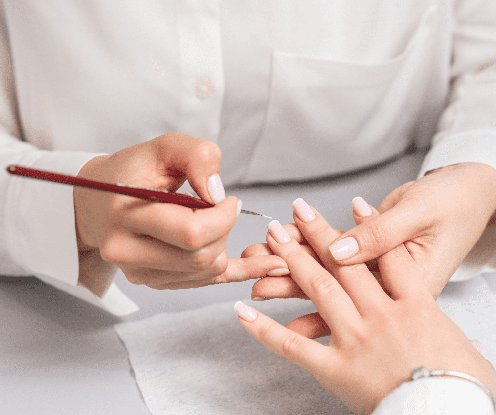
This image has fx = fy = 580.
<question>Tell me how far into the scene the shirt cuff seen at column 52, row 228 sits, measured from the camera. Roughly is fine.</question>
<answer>37cm</answer>
